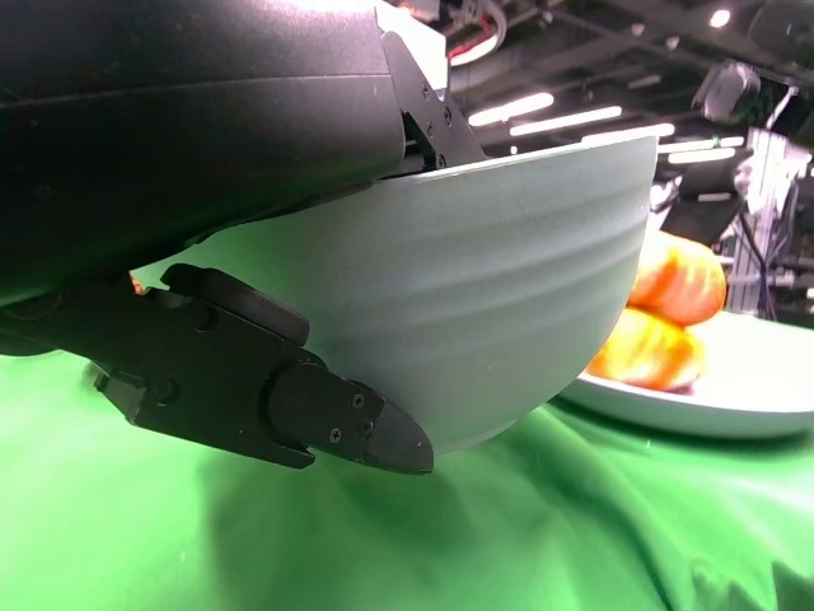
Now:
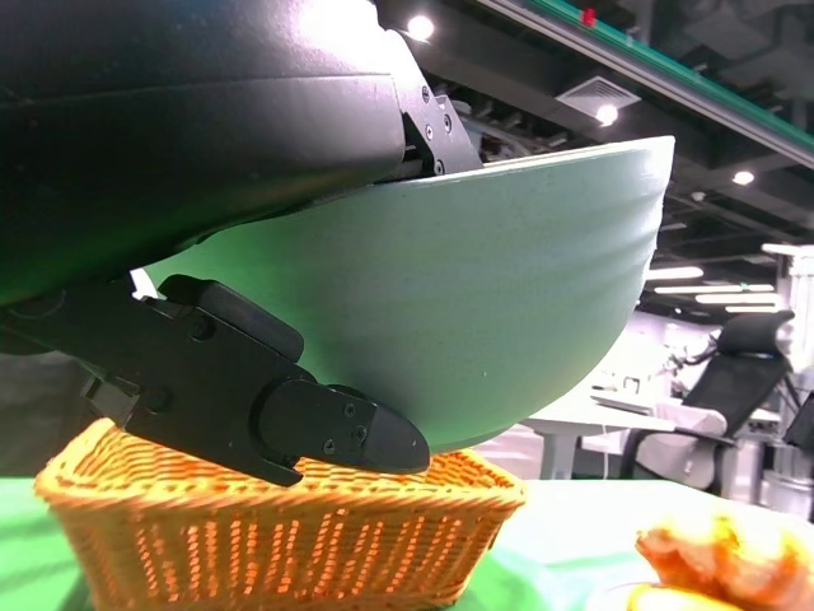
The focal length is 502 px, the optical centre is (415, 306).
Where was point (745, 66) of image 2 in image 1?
out of view
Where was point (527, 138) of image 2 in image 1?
out of view
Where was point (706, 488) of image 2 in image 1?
hidden
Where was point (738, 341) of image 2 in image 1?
[698, 185]
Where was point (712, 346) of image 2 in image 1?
[674, 193]
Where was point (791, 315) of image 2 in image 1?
[750, 154]
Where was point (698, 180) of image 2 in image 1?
[673, 23]
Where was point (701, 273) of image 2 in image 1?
[673, 129]
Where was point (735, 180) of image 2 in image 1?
[712, 21]
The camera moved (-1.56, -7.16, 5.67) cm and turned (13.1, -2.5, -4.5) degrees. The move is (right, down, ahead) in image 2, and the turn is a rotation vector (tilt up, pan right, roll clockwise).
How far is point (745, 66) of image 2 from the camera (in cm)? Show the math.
Same point in image 1: out of view, so can't triangulate
Depth by eye: about 318.5 cm
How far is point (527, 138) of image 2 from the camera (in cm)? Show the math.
Same point in image 1: out of view, so can't triangulate
Depth by eye: about 434.5 cm
